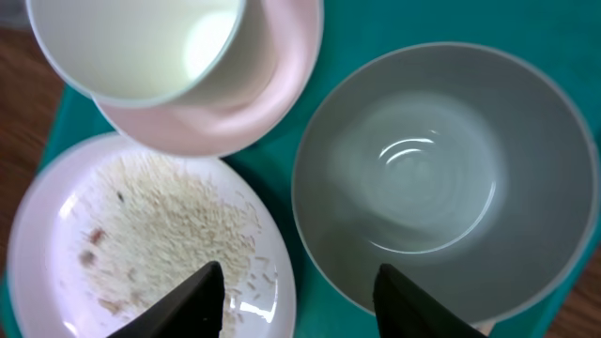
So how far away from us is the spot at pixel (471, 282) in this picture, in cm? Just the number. 14.3
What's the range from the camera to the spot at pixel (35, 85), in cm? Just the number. 21.0
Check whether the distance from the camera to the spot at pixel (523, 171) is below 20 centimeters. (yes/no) Yes.
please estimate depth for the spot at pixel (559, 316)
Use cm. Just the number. 16.5
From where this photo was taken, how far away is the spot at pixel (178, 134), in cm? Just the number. 16.1
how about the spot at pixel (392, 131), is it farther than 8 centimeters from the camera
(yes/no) Yes.
